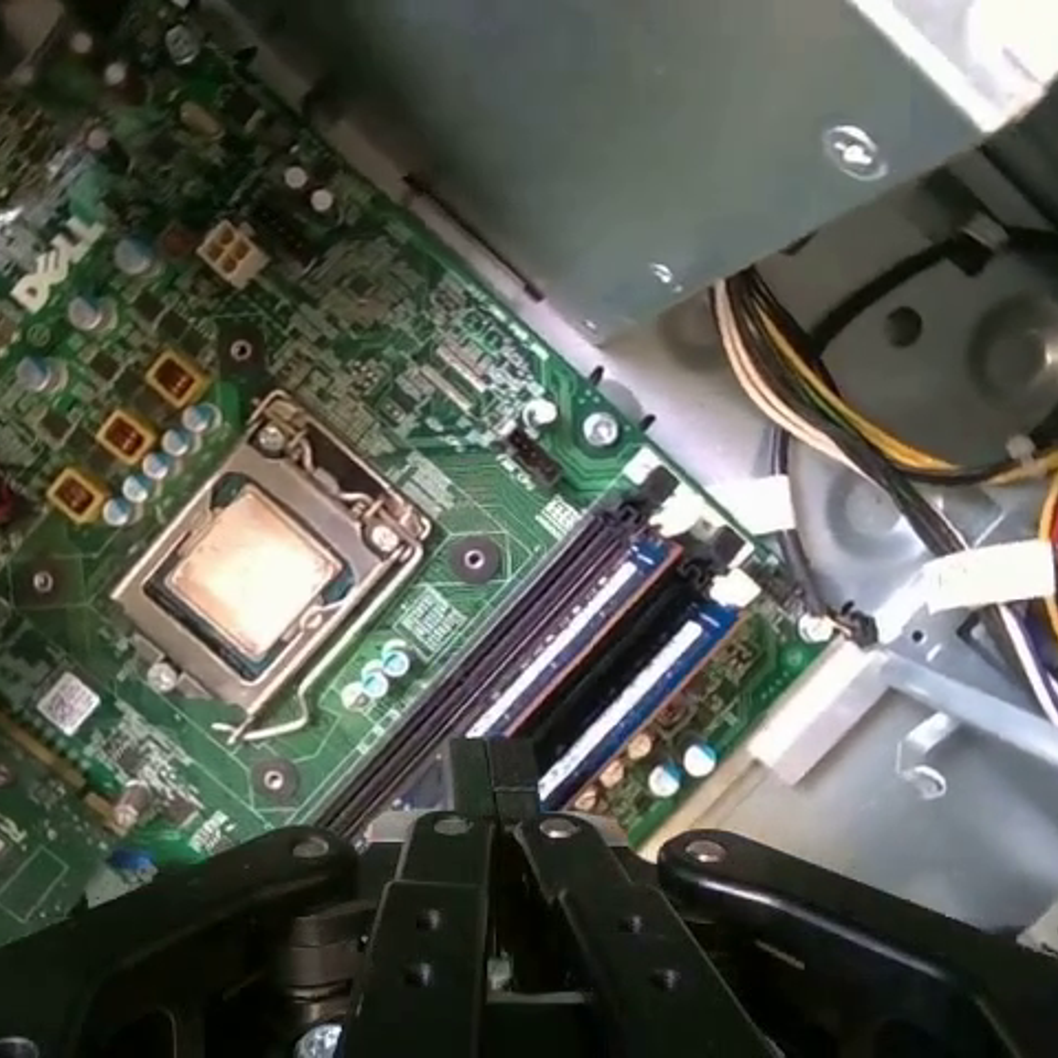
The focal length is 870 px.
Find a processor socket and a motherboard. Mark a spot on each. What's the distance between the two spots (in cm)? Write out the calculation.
Processor socket: pixel (296, 541), depth ≈ 20.8 cm
Motherboard: pixel (192, 505), depth ≈ 20.8 cm
Offset across the image ≈ 2.6 cm
Depth offset = 20.8 - 20.8 = 0.0 cm
Total distance = √(offset across the image² + depth offset²) = √(2.6² + 0.0²) = 2.6 cm
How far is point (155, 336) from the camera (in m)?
0.207
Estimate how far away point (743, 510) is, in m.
0.215
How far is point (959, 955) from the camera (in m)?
0.087
